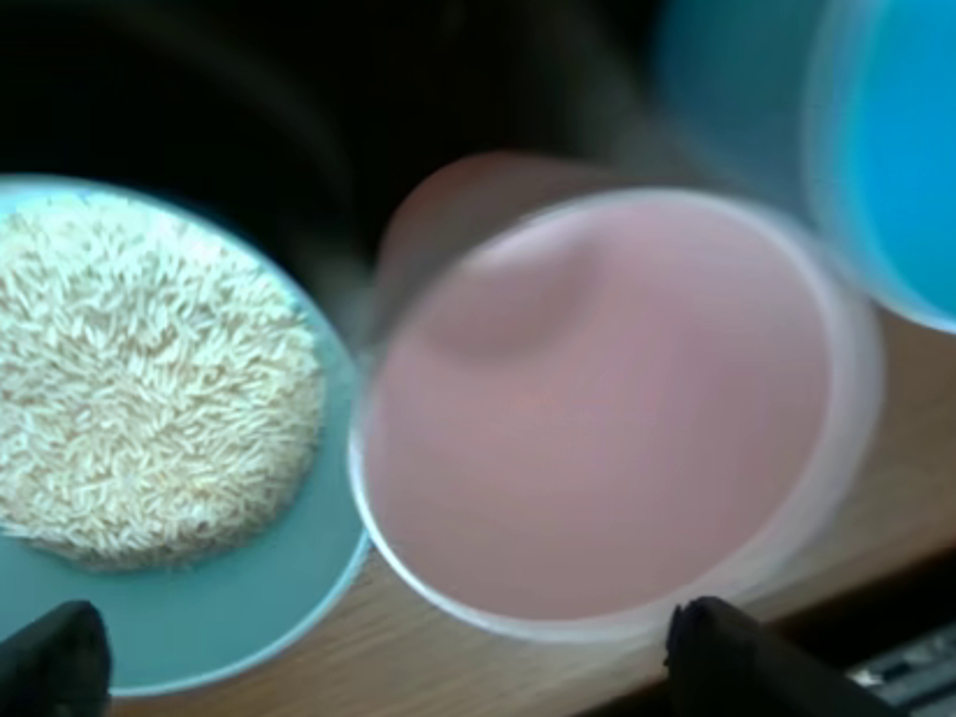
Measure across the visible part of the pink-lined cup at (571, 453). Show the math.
Physical span ≈ 7.6 cm
Opposite edges: (412, 586), (813, 252)
Apparent span = √((813 - 412)² + (586 - 252)²) = 522 px
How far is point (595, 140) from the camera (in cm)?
17.8
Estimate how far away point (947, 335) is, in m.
0.213
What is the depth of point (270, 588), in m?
0.180
